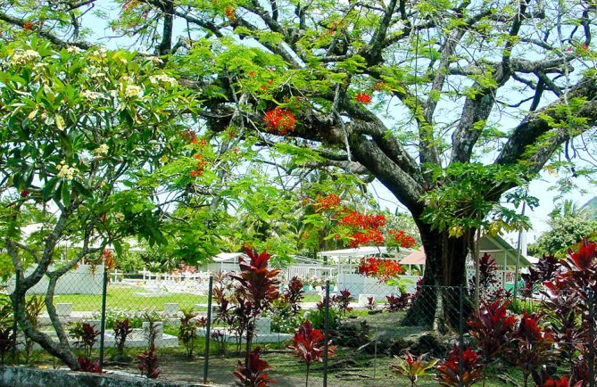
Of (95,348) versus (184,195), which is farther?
(95,348)

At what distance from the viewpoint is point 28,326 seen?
8.38 m

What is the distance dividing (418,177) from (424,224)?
97 cm

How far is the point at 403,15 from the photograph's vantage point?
10.9m

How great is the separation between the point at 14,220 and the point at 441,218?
6854mm

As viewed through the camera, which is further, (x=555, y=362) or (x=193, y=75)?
(x=193, y=75)

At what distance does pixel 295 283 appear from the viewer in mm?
16109

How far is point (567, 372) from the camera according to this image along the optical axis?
977 cm

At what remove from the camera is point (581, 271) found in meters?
8.34

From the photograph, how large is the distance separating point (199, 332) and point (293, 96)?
21.2ft

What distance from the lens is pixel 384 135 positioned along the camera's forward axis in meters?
12.8

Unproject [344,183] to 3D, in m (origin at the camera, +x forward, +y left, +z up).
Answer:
(11.34, -0.79, 0.18)

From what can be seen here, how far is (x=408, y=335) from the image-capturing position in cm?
1259

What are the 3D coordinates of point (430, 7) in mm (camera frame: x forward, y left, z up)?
(9758, -1984, 2795)

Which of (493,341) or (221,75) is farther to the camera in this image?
(221,75)

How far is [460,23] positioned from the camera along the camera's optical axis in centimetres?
1056

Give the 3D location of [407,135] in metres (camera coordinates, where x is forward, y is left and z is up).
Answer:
(12.65, -2.12, 1.14)

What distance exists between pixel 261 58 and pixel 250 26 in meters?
2.34

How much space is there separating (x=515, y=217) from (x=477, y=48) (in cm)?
301

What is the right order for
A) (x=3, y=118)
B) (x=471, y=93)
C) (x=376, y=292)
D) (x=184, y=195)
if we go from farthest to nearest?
(x=376, y=292), (x=471, y=93), (x=184, y=195), (x=3, y=118)

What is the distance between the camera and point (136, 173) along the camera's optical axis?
8.99 metres

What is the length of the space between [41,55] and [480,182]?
22.5 feet

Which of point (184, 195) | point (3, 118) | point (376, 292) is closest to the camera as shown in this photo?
point (3, 118)
